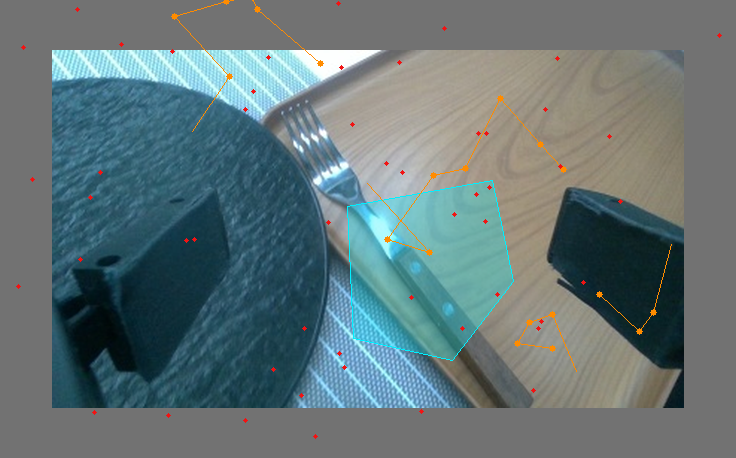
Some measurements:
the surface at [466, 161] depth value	218 millimeters
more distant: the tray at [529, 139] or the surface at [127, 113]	The tray at [529, 139]
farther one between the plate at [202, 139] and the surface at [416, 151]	The surface at [416, 151]
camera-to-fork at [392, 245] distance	179 millimeters
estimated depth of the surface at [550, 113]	250 millimeters
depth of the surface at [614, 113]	264 millimeters
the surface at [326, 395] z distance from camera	155 millimeters
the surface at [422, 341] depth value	164 millimeters
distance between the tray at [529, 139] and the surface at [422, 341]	168 millimeters
